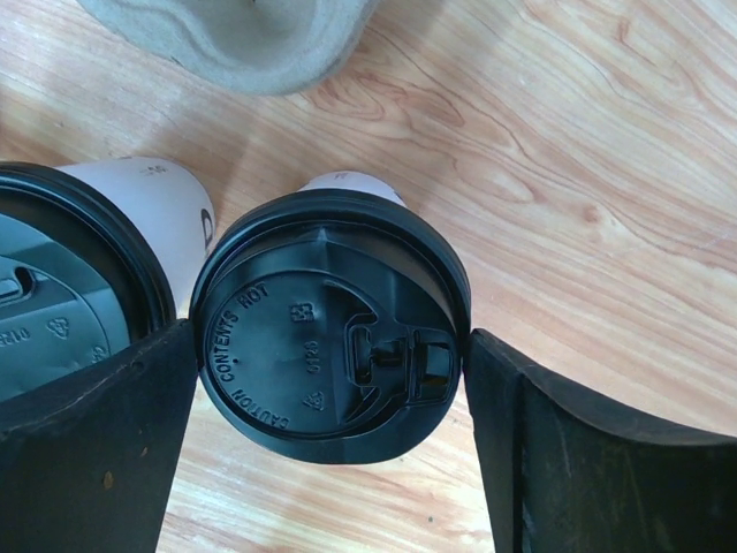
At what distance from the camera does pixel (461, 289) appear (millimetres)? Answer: 141 mm.
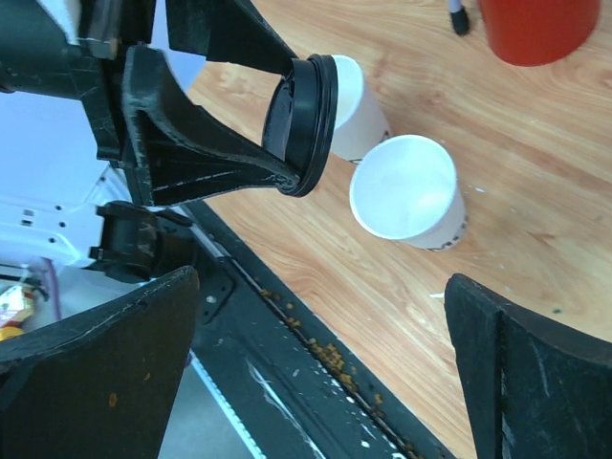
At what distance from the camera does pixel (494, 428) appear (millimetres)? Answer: 97 mm.
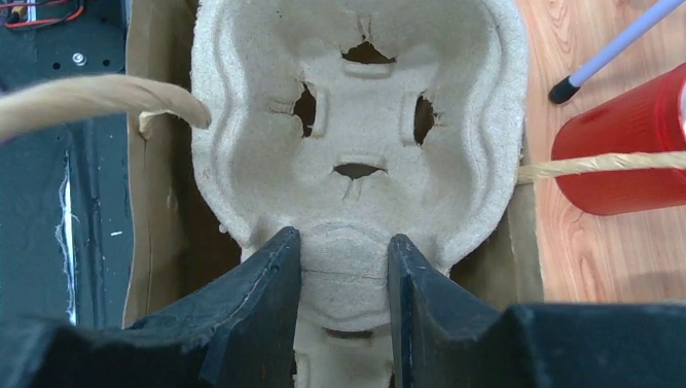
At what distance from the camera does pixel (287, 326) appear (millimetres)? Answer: 128 mm.
